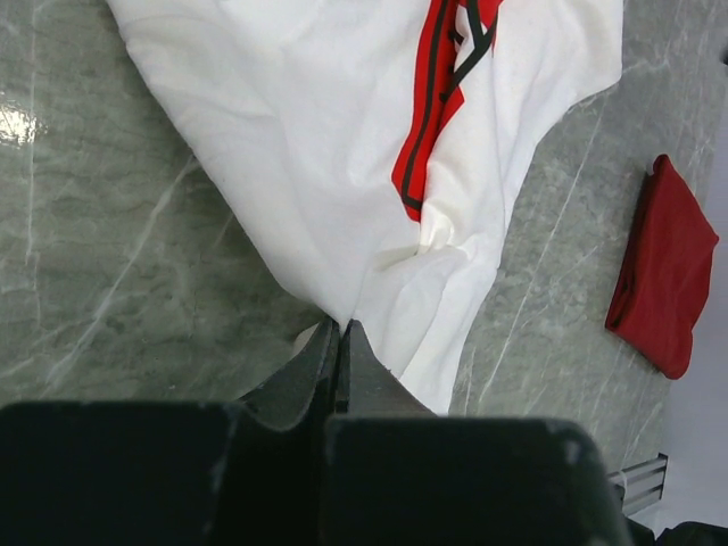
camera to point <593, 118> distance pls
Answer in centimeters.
42.8 cm

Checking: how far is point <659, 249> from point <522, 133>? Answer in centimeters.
29.0 cm

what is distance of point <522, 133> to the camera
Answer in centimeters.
34.3 cm

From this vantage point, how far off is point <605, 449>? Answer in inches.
21.4 in

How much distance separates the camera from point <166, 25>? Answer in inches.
6.9 in

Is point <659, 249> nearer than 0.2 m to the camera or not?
no

